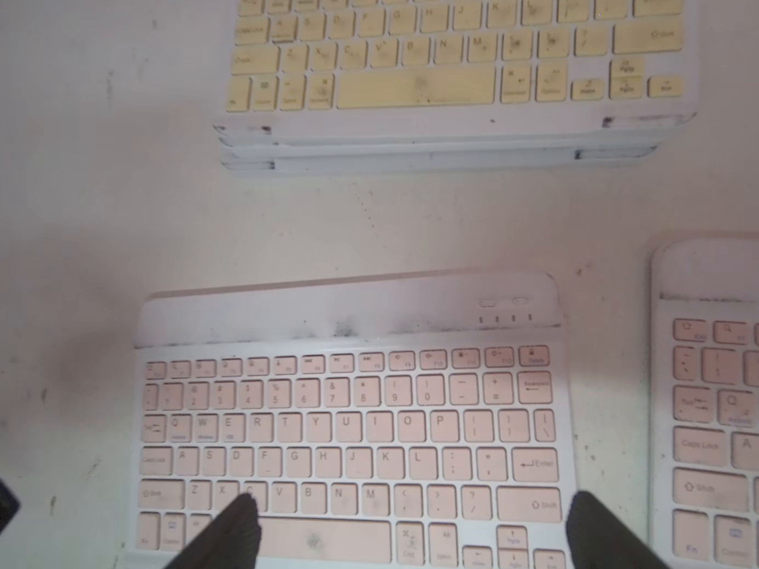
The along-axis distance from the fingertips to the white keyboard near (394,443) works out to 8.4 cm.
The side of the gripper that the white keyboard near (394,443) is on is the left.
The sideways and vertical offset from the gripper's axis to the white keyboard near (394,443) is 1.1 cm left and 6.3 cm down.
